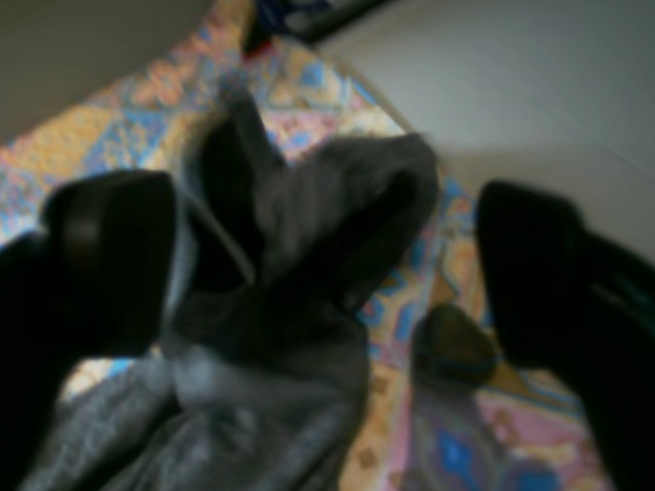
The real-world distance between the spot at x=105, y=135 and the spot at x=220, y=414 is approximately 0.328 m.
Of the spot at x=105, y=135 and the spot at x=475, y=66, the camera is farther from the spot at x=105, y=135.
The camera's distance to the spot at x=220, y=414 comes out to 0.227 m.
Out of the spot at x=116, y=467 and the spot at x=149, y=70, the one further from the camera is the spot at x=149, y=70.
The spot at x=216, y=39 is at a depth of 0.464 m.
